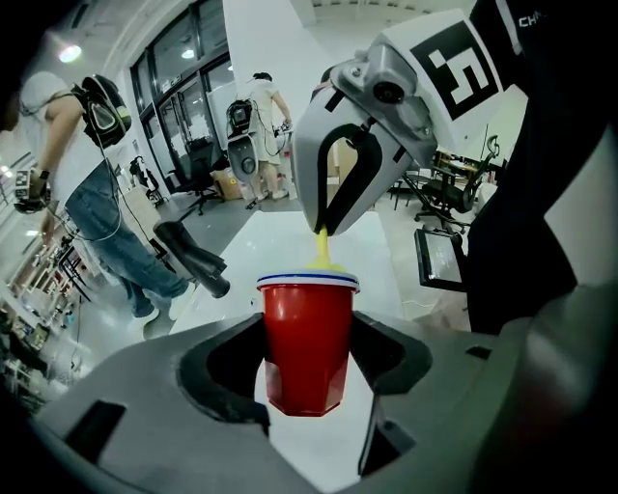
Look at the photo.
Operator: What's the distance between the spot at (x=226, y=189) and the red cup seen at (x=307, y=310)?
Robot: Looks like 239.7 centimetres.
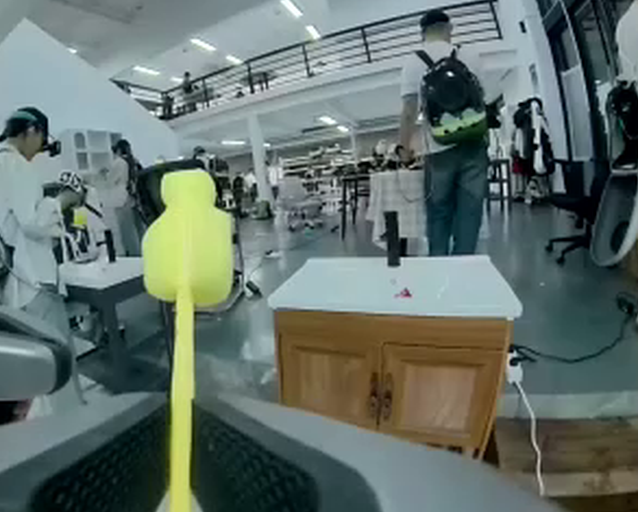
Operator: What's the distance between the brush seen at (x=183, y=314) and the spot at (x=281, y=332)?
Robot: Looks like 86.1 centimetres.
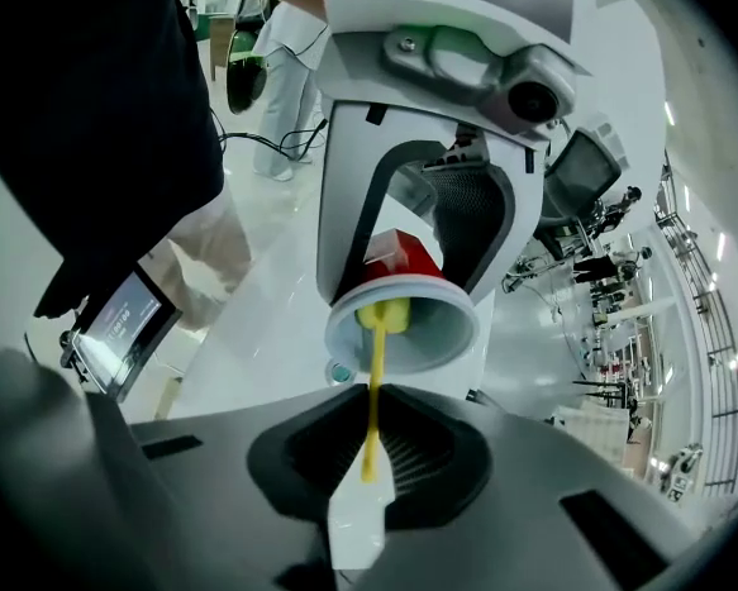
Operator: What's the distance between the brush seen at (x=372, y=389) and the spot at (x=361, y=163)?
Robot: Looks like 11.4 centimetres.
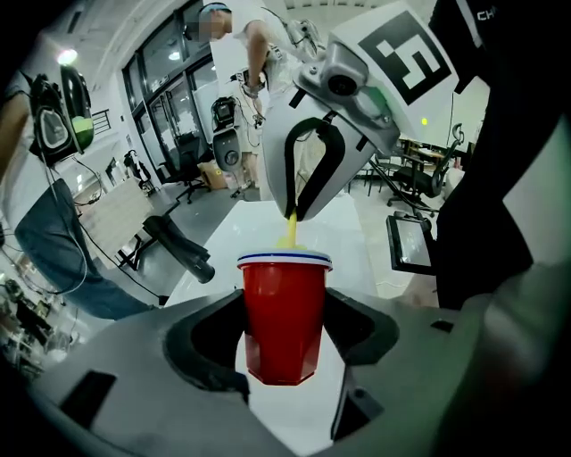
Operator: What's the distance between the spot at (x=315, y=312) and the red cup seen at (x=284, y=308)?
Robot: Looks like 2.2 centimetres.
